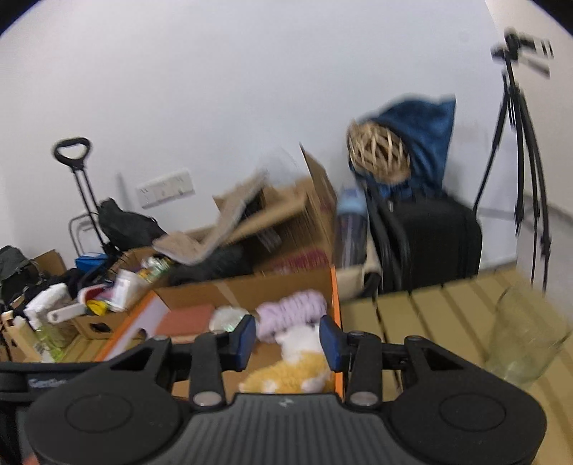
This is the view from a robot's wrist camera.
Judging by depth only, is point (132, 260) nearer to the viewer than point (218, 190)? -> yes
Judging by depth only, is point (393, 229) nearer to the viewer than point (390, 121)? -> yes
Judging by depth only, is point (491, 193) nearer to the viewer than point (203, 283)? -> no
